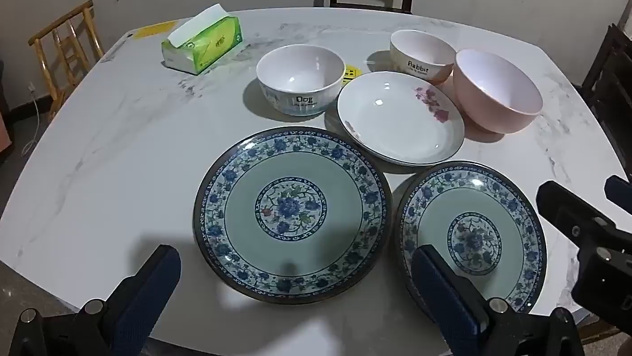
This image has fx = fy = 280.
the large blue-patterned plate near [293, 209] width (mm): 196
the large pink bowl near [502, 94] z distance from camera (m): 0.35
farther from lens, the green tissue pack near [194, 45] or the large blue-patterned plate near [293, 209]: green tissue pack
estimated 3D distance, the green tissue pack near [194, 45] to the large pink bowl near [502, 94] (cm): 53
